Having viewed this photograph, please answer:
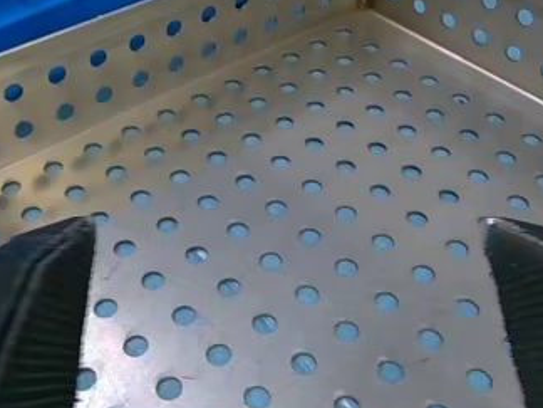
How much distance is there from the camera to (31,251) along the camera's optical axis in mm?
80

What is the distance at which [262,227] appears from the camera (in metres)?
0.203

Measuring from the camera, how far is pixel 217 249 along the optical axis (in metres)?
0.196

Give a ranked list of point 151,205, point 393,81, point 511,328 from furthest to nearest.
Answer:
point 393,81
point 151,205
point 511,328

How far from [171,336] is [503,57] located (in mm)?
169

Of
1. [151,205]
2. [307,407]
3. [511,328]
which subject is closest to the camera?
[511,328]

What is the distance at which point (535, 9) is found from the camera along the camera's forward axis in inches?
9.56

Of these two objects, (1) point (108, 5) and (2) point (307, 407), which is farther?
(1) point (108, 5)

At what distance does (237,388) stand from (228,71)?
0.449 ft

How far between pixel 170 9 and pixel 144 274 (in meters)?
0.098

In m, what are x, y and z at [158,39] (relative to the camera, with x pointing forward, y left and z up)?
(0.233, 0.041, 0.059)

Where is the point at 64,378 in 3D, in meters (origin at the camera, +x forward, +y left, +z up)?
(0.080, 0.026, -0.022)

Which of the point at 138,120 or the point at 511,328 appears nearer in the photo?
the point at 511,328

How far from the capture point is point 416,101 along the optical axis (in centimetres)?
25.2

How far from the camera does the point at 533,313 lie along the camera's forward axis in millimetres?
90

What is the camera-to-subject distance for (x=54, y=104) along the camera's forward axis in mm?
219

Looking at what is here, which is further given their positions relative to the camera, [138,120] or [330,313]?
[138,120]

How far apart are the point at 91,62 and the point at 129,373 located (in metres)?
0.109

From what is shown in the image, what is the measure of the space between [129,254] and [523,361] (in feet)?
0.423

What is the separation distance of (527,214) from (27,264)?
0.573 feet

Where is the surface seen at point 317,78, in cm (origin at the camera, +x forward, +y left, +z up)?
(26.0, -1.8, 4.9)

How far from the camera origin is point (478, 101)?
25.4 cm

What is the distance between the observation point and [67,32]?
0.207 m
